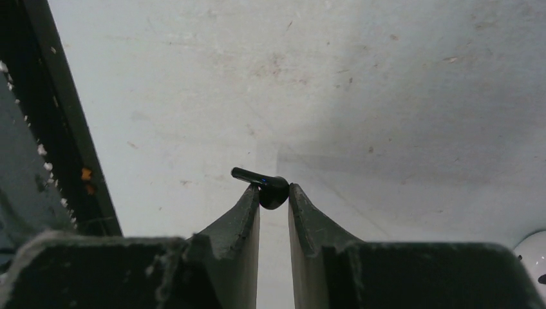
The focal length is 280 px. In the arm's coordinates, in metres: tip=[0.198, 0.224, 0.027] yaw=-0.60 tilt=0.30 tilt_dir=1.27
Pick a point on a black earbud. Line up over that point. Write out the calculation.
Black earbud: pixel (269, 183)
Going straight down, the gripper lands at: (273, 188)
Error right in the image ~ -0.001 m
Error up in the image ~ 0.009 m
Image right, in the arm's axes = (cos(yaw), sin(yaw)) = (cos(-0.60), sin(-0.60)) = (0.825, -0.565)
Image up, in the arm's axes = (-sin(yaw), cos(yaw)) = (0.565, 0.825)
Move = error right * image right + error up * image up = -0.001 * (0.825, -0.565) + 0.009 * (0.565, 0.825) = (0.004, 0.008) m
Goal = tip + move = (0.198, 0.224) + (0.004, 0.008) = (0.202, 0.232) m
Distance to move = sqrt(0.004**2 + 0.008**2) = 0.009 m
Lined up before the move (within 0.02 m)? 0.009 < 0.02, so yes
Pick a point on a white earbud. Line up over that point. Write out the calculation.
White earbud: pixel (533, 253)
Going straight down, the gripper lands at: (273, 188)
Error right in the image ~ 0.163 m
Error up in the image ~ -0.053 m
Image right, in the arm's axes = (cos(yaw), sin(yaw)) = (cos(-0.60), sin(-0.60)) = (0.825, -0.565)
Image up, in the arm's axes = (-sin(yaw), cos(yaw)) = (0.565, 0.825)
Move = error right * image right + error up * image up = 0.163 * (0.825, -0.565) + (-0.053) * (0.565, 0.825) = (0.105, -0.136) m
Goal = tip + move = (0.198, 0.224) + (0.105, -0.136) = (0.303, 0.088) m
Distance to move = sqrt(0.105**2 + (-0.136)**2) = 0.172 m
Lined up before the move (within 0.02 m)? 0.172 >= 0.02, so no
